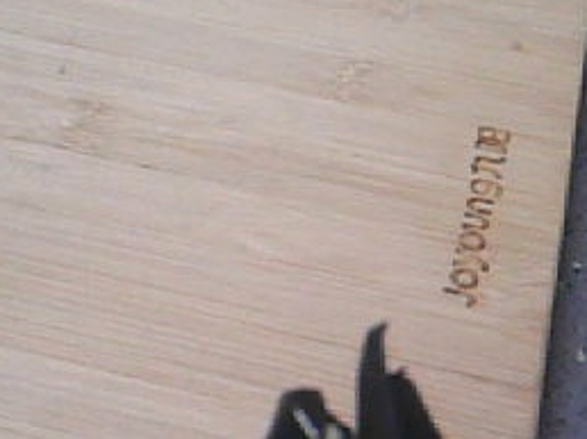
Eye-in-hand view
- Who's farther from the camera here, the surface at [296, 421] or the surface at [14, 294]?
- The surface at [14, 294]
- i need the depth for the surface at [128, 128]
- 0.336 m
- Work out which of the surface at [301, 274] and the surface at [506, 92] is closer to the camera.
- The surface at [301, 274]
